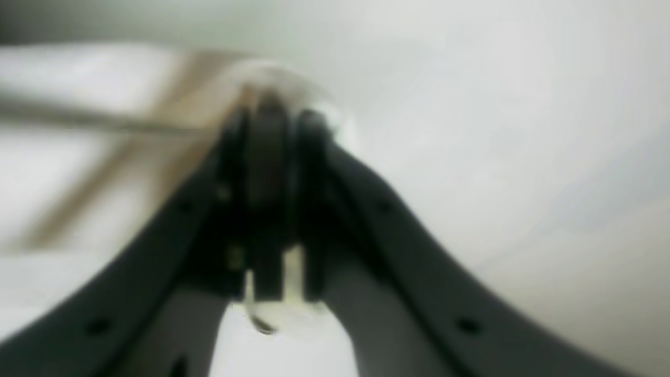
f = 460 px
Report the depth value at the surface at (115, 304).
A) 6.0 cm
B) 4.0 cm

A

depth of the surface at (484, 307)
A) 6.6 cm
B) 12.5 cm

A

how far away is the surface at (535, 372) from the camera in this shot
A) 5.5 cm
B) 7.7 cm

A

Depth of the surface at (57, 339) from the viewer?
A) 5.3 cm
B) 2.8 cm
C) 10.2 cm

A

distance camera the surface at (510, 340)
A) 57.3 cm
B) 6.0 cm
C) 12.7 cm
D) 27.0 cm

B

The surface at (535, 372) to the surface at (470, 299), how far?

1.3 cm

